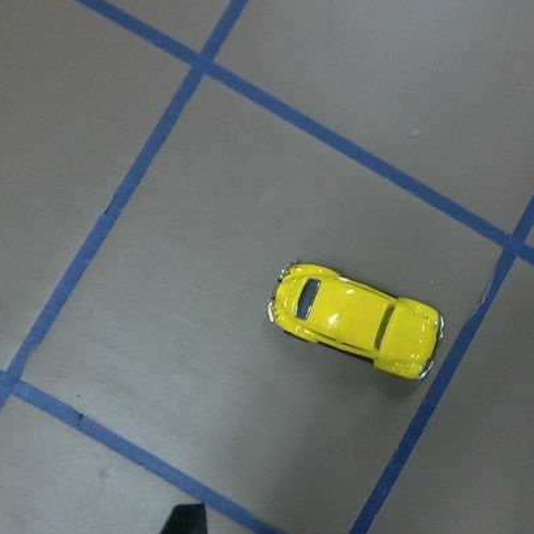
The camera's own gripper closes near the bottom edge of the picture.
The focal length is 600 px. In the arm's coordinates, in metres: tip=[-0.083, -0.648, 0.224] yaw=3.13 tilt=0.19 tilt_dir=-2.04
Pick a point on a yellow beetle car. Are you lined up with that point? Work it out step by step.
Yellow beetle car: at (395, 332)
Spot straight below the gripper: (329, 416)
Error right in the image ≈ 0.037 m
Error up in the image ≈ 0.052 m
Image right, in the arm's axes = (cos(yaw), sin(yaw)) = (cos(3.13), sin(3.13)) = (-1.000, 0.012)
Image up, in the arm's axes = (-sin(yaw), cos(yaw)) = (-0.012, -1.000)
Move = error right × image right + error up × image up = 0.037 × (-1.000, 0.012) + 0.052 × (-0.012, -1.000) = (-0.038, -0.052) m
Goal = tip + move = (-0.083, -0.648) + (-0.038, -0.052) = (-0.121, -0.700) m
Length of the move = √((-0.038)² + (-0.052)²) = 0.064 m
Lined up (within 0.02 m)? 0.064 ≥ 0.02, so no
